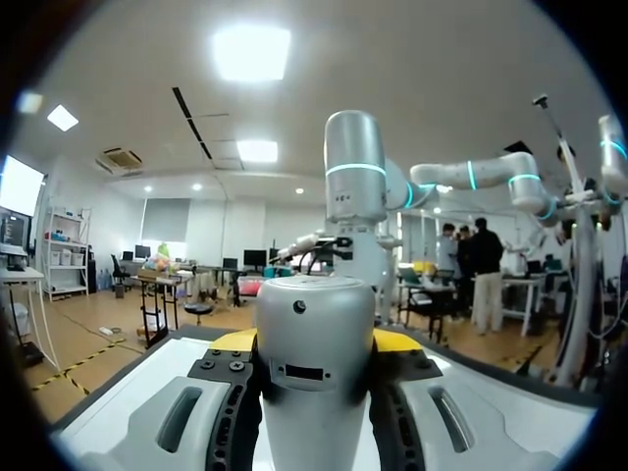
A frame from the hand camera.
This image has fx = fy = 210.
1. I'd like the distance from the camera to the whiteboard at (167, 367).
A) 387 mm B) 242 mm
B
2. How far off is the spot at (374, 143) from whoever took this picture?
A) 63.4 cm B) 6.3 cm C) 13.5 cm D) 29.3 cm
D
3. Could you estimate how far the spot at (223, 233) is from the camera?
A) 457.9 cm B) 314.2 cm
A
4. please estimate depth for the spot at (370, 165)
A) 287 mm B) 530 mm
A
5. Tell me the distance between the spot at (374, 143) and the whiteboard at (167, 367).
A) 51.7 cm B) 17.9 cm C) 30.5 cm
A
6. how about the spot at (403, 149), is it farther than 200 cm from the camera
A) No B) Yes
B
